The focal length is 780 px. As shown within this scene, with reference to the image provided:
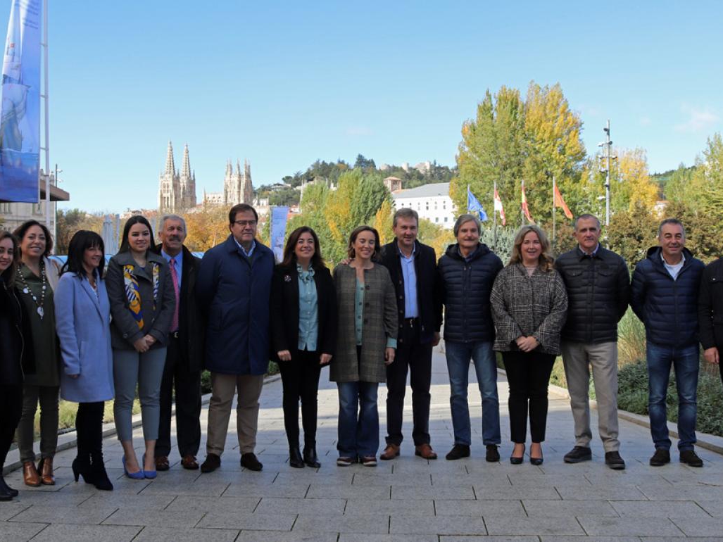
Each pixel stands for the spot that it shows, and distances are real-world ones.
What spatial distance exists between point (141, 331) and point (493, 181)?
42.1 meters

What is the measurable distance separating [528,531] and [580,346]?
7.77 feet

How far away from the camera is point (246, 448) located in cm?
618

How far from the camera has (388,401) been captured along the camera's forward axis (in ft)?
22.3

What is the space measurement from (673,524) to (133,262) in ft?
13.2

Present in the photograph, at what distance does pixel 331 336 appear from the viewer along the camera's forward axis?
610 cm

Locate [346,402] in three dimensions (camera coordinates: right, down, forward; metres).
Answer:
(-0.13, 1.07, 6.32)

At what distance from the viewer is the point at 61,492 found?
5361 mm

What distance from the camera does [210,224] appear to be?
5843 centimetres

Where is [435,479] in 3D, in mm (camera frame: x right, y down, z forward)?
(547, 1545, 5740)

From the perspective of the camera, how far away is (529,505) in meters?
4.95

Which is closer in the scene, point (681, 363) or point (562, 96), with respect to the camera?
point (681, 363)

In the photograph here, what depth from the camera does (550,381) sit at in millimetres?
14918

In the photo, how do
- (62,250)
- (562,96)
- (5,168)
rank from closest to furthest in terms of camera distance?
1. (5,168)
2. (562,96)
3. (62,250)

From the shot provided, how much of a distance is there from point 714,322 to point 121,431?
4.59 metres

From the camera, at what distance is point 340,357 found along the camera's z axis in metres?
6.24

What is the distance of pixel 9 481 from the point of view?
5.68 m

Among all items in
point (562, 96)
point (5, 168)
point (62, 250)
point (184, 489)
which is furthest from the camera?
point (62, 250)

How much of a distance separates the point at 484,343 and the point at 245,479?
7.35 ft

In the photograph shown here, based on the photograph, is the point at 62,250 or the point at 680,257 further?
the point at 62,250

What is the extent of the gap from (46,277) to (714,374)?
979 centimetres

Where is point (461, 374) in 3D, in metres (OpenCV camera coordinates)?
(0.85, 0.88, 6.56)

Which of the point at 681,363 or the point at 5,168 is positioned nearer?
the point at 681,363
